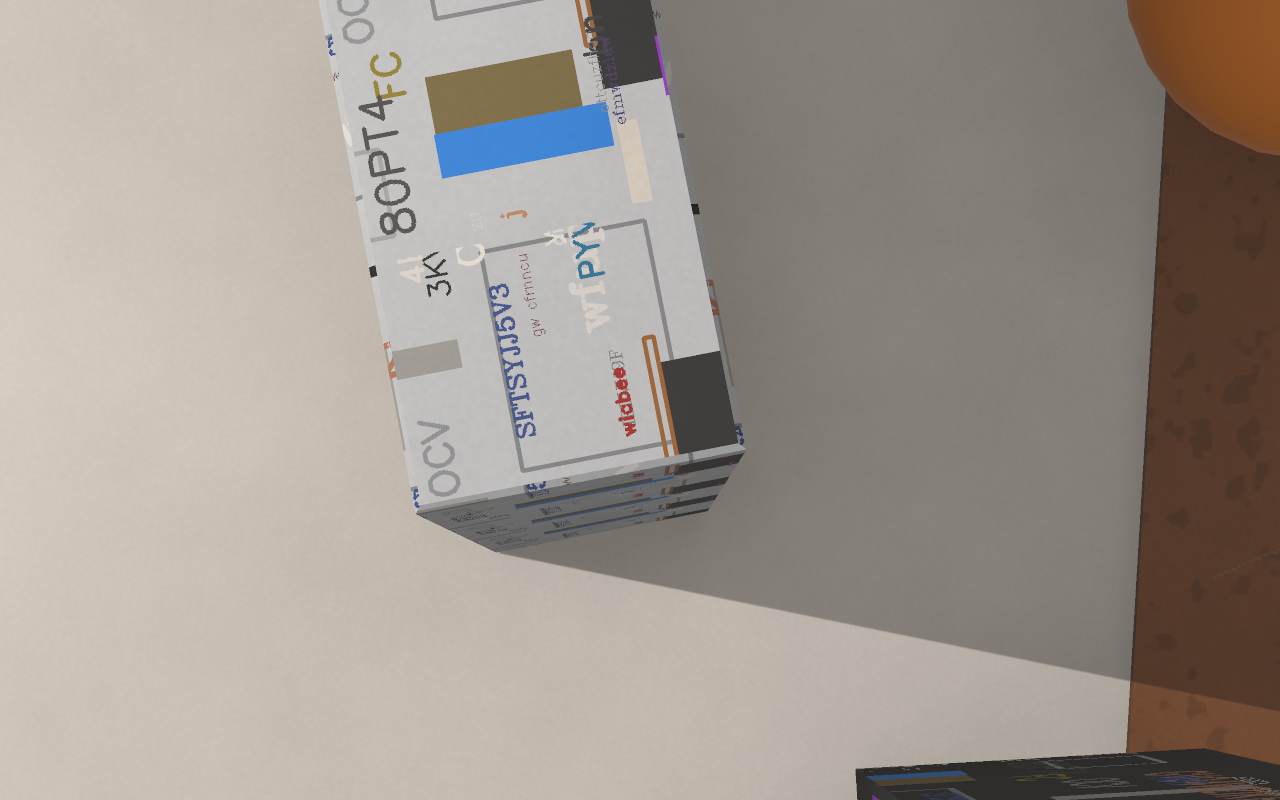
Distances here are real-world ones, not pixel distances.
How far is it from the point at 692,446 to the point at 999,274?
0.187 meters

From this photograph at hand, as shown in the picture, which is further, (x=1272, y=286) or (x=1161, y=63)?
(x=1272, y=286)

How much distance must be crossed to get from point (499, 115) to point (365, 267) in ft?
0.579

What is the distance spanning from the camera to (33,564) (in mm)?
475

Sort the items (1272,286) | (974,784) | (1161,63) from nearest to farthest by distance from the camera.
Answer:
(974,784) → (1161,63) → (1272,286)

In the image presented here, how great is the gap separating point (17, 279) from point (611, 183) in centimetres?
20.2

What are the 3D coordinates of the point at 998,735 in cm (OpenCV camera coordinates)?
(6.1, 5.7, 47.3)

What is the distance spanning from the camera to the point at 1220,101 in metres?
0.442

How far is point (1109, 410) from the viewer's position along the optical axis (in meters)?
0.477

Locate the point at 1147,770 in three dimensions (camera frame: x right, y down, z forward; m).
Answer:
(0.076, 0.056, 0.420)

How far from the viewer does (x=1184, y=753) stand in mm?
457

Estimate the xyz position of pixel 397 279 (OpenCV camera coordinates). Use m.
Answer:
(-0.026, -0.013, 0.304)

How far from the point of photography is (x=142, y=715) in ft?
1.551

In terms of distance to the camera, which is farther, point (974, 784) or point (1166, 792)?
point (974, 784)

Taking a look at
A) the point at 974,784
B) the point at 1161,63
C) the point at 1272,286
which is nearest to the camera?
the point at 974,784

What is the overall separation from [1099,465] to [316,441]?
134 millimetres

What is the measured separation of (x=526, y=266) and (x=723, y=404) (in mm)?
26

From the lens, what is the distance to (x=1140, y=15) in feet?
1.468

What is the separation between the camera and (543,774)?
0.472m

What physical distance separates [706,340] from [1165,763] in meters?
0.163

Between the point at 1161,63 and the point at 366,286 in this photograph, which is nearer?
the point at 1161,63

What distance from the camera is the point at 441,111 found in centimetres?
30.6

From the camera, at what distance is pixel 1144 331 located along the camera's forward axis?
478 mm
